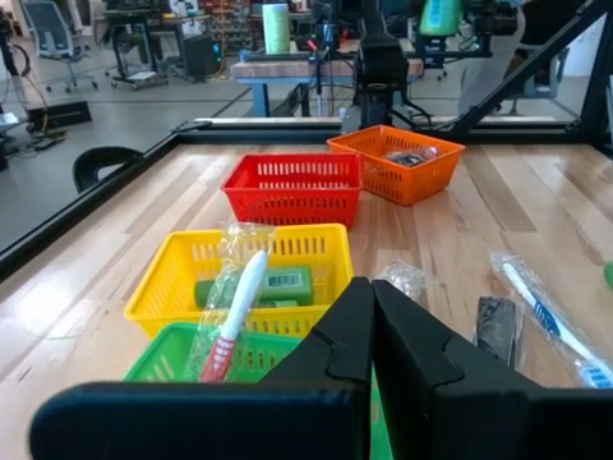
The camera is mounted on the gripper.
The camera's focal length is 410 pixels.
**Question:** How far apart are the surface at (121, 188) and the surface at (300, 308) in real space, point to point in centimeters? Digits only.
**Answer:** 45.7

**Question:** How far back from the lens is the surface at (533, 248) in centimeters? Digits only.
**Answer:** 40.9

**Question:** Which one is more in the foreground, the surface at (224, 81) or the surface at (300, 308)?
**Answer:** surface at (300, 308)

